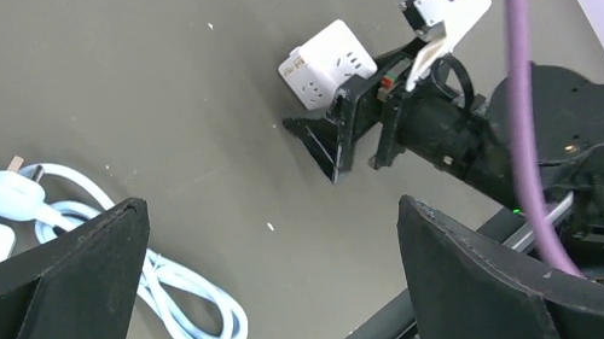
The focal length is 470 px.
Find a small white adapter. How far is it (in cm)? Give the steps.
Pixel: (319, 65)
Edge pixels: (293, 90), (361, 42)
Apparent size = √((361 − 293)² + (90 − 42)²) = 83 px
Actual size ≈ 7.3 cm
Distance from the camera = focal length × actual size / apparent size = 470 × 7.3 / 83 = 41.3 cm
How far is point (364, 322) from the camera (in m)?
0.423
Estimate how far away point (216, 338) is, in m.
0.361
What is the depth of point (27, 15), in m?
0.367
